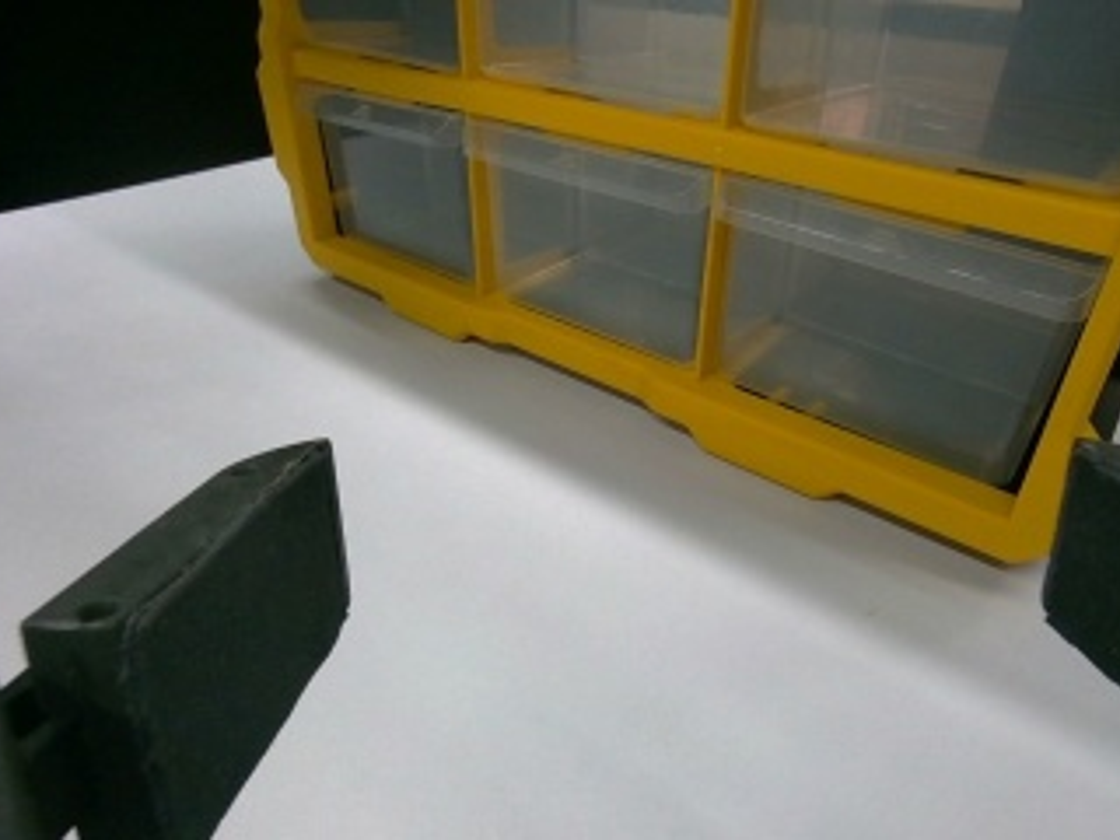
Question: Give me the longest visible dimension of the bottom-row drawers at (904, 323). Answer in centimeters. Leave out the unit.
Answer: 11.1

